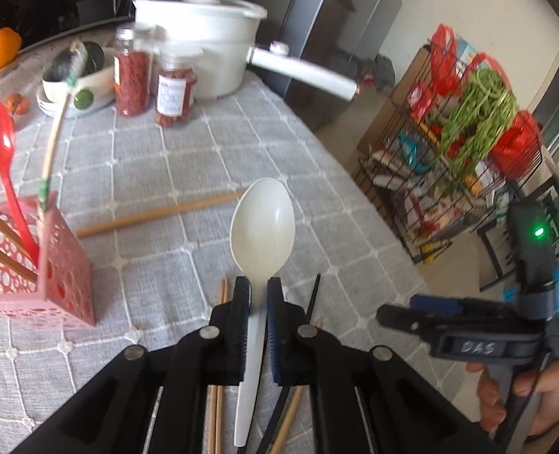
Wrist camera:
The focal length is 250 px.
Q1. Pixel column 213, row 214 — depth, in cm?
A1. Around 26.0 centimetres.

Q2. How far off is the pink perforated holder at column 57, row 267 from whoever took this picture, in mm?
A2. 104 millimetres.

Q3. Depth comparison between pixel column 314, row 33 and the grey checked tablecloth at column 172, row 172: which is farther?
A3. That's pixel column 314, row 33.

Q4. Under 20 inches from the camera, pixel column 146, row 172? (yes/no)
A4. Yes

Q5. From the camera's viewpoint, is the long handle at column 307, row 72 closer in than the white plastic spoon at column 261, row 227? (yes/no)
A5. No

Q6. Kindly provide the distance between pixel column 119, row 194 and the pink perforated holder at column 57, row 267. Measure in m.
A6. 0.145 metres

